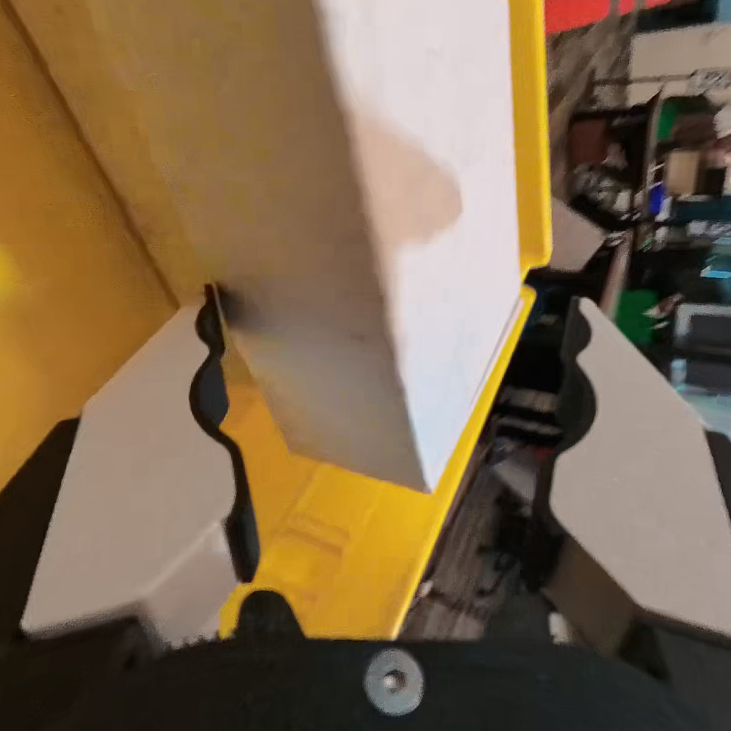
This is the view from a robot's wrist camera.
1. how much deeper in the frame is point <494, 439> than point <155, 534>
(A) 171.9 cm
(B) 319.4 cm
(B) 319.4 cm
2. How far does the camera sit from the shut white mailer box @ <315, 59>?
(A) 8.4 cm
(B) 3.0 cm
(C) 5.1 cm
(A) 8.4 cm
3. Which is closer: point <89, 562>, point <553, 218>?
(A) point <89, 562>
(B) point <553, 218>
(A) point <89, 562>
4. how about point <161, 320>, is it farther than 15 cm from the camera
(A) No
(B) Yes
(B) Yes
